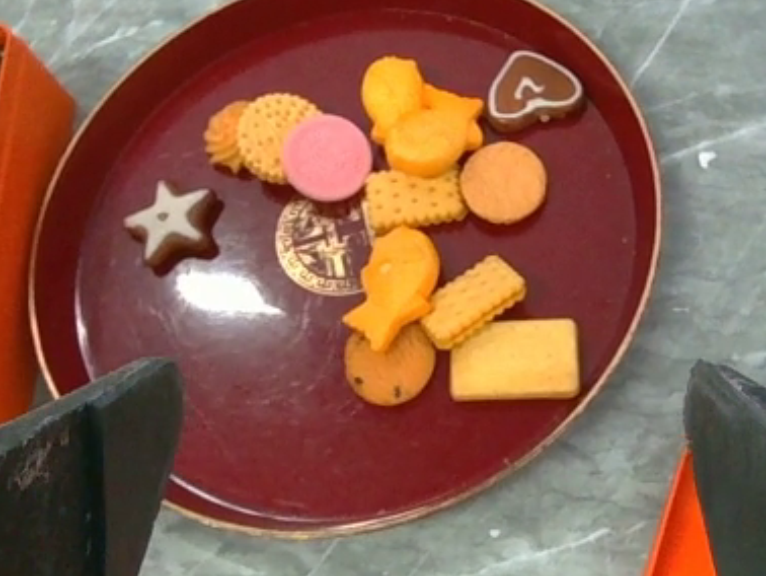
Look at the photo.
Query: Is the yellow block at pixel (517, 362) on the right-hand or left-hand side of the dark red plate at pixel (302, 463) in this picture?
Result: Right
Query: In the camera view, which way is the pink round from the yellow block at pixel (517, 362): left or right?
Result: Left
Query: I'm curious, is the yellow block at pixel (517, 362) narrower than 2.6 in?
Result: Yes
Query: Is the width of the pink round smaller than 3 in?
Result: Yes
Query: Determine whether the pink round is down or up from the dark red plate at pixel (302, 463) in the image.
Result: Up
